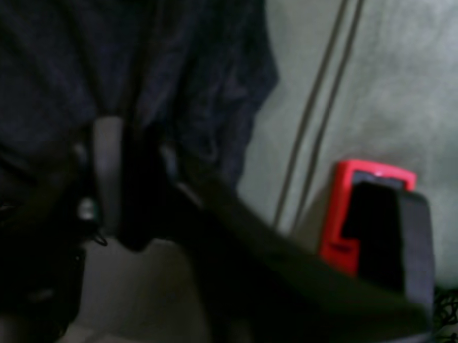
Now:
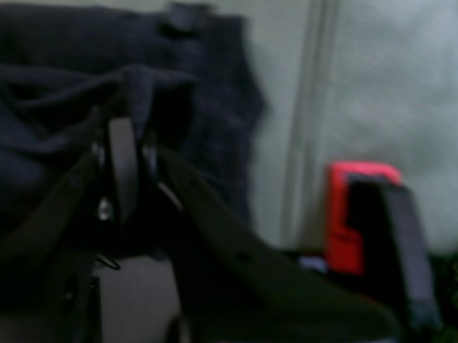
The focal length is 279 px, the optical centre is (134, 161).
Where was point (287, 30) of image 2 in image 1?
out of view
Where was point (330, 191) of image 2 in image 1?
[333, 191]
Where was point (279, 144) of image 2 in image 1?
[285, 127]
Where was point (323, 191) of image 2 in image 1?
[325, 189]
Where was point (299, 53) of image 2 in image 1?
[330, 21]
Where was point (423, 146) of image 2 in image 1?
[452, 155]
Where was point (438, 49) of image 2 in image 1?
out of view
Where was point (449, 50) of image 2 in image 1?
out of view
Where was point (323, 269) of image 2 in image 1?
hidden
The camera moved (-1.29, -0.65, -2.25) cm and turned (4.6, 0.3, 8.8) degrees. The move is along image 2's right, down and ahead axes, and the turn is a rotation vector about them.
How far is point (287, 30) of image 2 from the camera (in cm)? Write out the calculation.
Match in image 1: out of view, so can't triangulate
Depth by eye ≈ 15.8 cm
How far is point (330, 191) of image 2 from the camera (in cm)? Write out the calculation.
Match in image 1: (333, 191)
Lens distortion: small
Without the rotation = (333, 191) rotated by (-4.6, -0.3, -8.8) degrees = (336, 183)
Disparity in y = 183 - 191 = -8 px, too small to triangulate
Depth by eye ≈ 14.6 cm
